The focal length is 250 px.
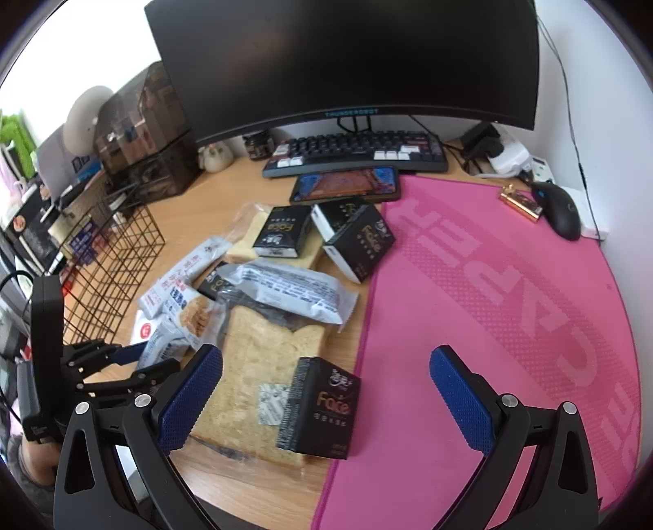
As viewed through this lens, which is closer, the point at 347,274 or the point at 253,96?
the point at 347,274

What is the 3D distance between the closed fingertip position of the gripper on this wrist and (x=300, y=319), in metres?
0.069

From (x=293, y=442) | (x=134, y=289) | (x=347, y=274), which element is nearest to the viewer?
(x=293, y=442)

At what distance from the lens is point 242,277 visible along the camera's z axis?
19.9 cm

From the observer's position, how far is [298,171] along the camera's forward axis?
0.391 m

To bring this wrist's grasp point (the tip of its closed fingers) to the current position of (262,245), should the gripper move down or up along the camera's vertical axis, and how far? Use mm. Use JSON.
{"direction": "up", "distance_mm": 65}

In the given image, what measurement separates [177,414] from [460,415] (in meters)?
0.100

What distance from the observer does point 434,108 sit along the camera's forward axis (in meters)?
0.259

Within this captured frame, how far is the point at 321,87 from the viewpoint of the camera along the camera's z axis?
26.9cm

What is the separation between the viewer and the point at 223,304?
20.8cm

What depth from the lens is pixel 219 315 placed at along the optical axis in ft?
0.692

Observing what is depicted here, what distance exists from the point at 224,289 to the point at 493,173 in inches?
16.57

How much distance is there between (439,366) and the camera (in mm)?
96

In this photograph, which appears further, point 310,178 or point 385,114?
point 310,178

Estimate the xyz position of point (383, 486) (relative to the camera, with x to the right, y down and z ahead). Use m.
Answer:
(0.040, 0.145, 0.123)

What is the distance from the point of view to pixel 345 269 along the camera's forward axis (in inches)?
8.95

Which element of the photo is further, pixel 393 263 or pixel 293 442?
pixel 393 263

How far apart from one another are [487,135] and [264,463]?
519 millimetres

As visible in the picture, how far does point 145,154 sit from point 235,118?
263 millimetres

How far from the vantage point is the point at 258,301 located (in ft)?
0.663

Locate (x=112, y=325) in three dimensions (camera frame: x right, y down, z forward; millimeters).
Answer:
(-316, 77, 268)

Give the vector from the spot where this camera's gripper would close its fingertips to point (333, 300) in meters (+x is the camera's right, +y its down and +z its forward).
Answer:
(0.005, -0.017, 0.058)

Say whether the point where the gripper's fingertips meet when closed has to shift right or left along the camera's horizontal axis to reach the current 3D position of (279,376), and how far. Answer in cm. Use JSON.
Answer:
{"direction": "left", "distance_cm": 3.4}

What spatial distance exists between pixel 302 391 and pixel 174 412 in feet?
0.287

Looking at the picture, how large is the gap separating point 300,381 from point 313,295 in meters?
0.066

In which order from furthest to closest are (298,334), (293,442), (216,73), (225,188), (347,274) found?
(225,188)
(216,73)
(347,274)
(298,334)
(293,442)

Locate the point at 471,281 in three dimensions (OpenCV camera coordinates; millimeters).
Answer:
(139, 7, 211)
